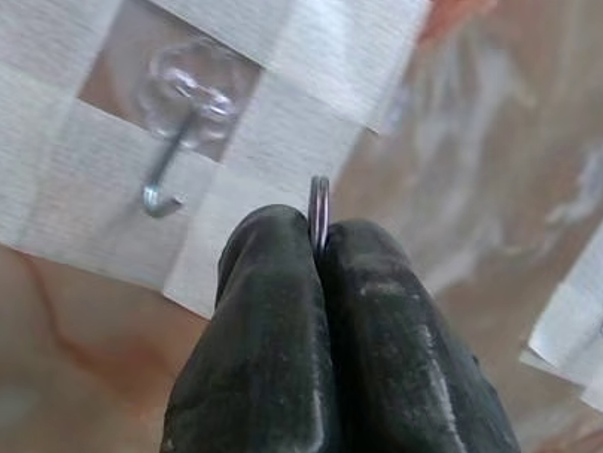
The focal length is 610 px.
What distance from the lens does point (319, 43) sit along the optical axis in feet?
0.44

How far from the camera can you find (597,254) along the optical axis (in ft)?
0.76

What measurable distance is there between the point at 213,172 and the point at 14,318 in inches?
2.02

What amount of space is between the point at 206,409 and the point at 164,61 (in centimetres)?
7.9

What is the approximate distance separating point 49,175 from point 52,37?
0.03 metres

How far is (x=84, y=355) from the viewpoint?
0.437ft

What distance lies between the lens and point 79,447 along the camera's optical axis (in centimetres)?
14.0

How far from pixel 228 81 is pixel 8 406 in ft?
0.28

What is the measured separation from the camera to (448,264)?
18.7 cm

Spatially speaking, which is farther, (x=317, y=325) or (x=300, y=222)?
(x=300, y=222)

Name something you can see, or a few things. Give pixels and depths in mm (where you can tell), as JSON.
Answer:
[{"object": "thin key ring", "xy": [320, 198]}, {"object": "taped hook", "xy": [173, 137], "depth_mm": 124}]

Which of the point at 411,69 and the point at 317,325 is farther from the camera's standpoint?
the point at 411,69

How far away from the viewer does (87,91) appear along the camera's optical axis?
111mm

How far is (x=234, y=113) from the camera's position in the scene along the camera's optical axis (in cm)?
12.9

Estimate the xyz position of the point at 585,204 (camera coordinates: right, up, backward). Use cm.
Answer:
(9.8, 0.8, -21.6)

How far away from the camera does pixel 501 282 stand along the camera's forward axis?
0.675ft

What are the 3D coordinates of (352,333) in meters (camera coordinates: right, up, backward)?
(0.005, -0.012, -0.067)
